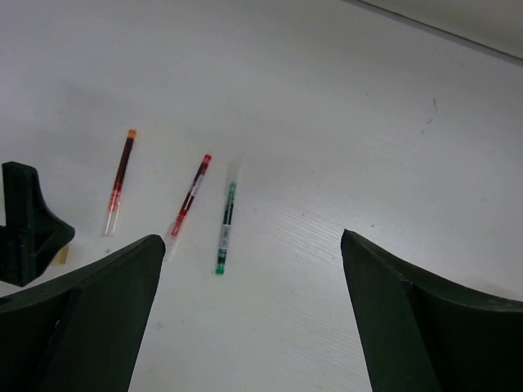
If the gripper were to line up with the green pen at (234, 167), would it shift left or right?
Pretty sure it's left.
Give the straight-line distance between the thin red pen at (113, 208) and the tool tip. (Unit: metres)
Something like 0.306 m.
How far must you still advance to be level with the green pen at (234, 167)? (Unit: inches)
Approx. 8.6 in.
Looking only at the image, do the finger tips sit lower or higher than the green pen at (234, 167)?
In the image, the finger tips appear lower than the green pen at (234, 167).
